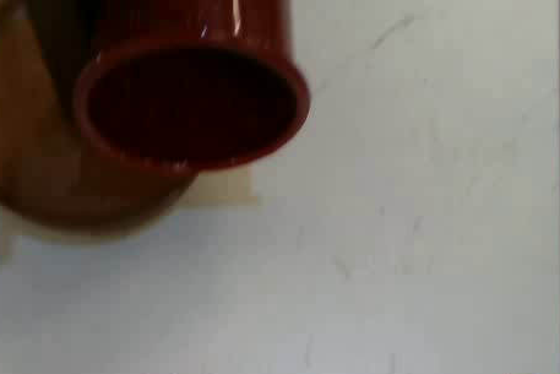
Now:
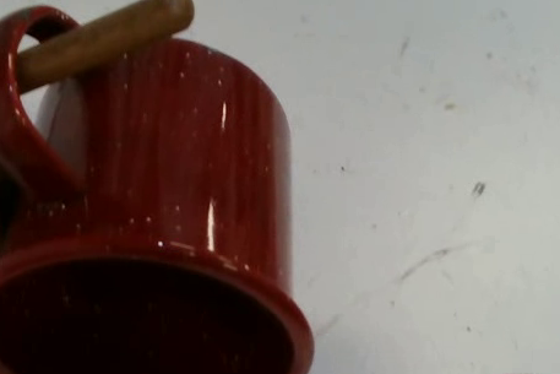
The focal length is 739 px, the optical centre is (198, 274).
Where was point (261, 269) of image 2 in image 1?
[273, 42]
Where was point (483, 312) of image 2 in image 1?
[437, 66]
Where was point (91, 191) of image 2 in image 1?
[154, 1]
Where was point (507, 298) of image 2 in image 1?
[456, 53]
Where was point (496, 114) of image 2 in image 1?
out of view
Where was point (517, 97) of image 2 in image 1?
out of view
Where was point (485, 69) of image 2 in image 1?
out of view
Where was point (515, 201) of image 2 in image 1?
out of view
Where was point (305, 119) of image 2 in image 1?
out of view
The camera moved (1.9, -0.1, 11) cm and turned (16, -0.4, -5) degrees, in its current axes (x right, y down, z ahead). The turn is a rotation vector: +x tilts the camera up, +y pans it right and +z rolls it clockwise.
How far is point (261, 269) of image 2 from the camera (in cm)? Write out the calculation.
Same point in image 1: (273, 42)
Lens distortion: small
With the camera's turn undone = (273, 42) rotated by (-16, 0.4, 5) degrees = (285, 262)
Shift in x = 285 − 261 = 24 px
Pixels from centre = 285 − 198 = 87 px
Depth = (focal length × move right − pixels from centre × move ahead) / shift = (739 × 1.9 − 87 × 11) / 24 = (1404.1 − 957) / 24 = 447.1 / 24 = 18.6 cm
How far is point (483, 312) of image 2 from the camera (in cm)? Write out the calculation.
Same point in image 1: (437, 66)
Lens distortion: small
With the camera's turn undone = (437, 66) rotated by (-16, 0.4, 5) degrees = (442, 298)
Shift in x = 442 − 483 = -41 px
Pixels from centre = 442 − 198 = 244 px
Depth = (focal length × move right − pixels from centre × move ahead) / shift = (739 × 1.9 − 244 × 11) / (-41) = (1404.1 − 2684) / (-41) = -1279.9 / (-41) = 31.2 cm
